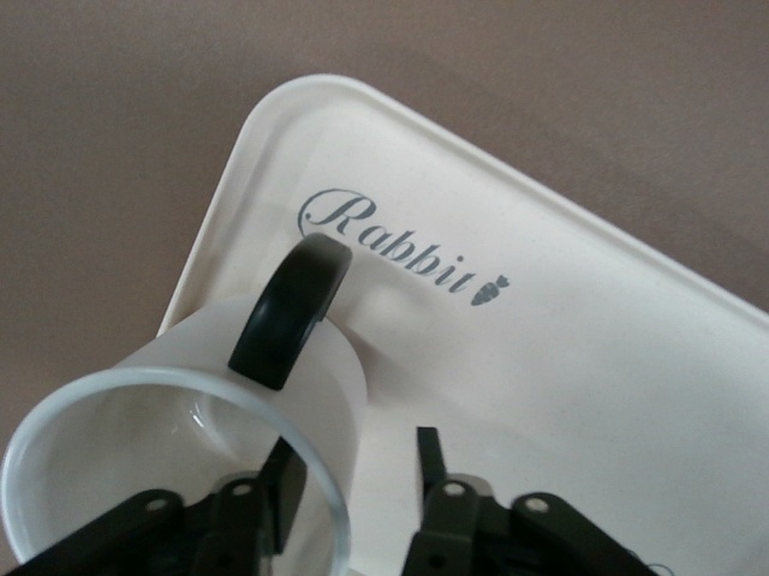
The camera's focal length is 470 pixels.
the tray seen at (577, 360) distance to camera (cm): 19
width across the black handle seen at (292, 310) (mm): 16
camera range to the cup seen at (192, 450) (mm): 204
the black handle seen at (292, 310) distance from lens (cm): 12
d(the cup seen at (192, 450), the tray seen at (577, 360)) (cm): 17
